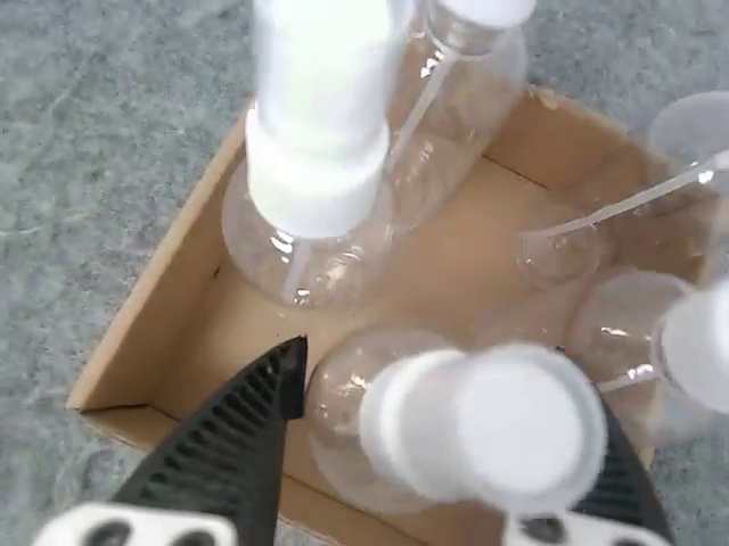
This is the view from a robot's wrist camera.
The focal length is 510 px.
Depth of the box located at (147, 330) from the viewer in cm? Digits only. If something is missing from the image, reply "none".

15.7

